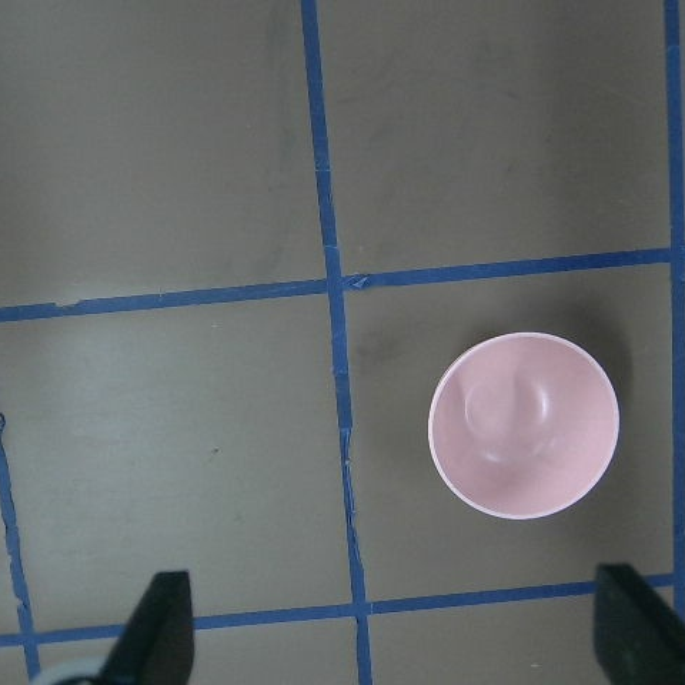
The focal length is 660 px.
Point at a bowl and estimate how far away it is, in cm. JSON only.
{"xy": [523, 423], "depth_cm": 46.8}
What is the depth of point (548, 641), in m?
0.496
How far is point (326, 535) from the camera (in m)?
0.479
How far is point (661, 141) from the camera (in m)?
0.443
